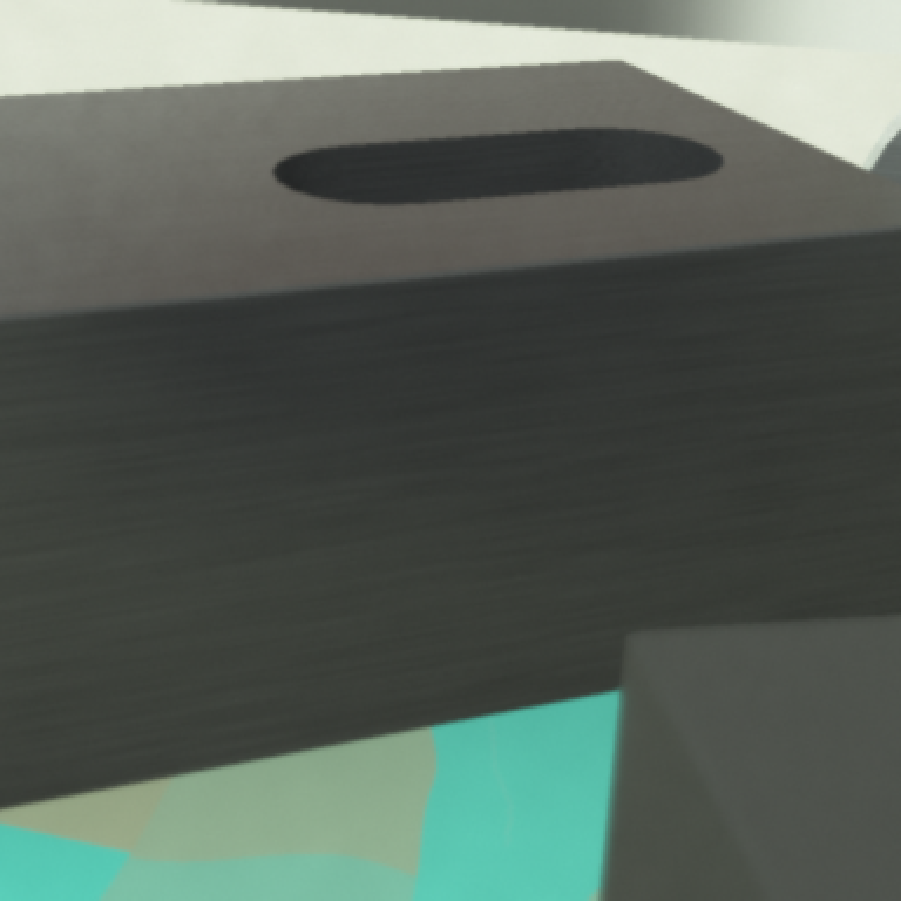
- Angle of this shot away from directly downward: 65 deg
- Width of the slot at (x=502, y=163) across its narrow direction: 3.1 centimetres
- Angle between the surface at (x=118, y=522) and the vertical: 0 deg
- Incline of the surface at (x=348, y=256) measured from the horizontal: 0 deg
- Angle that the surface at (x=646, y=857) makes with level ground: 90 deg
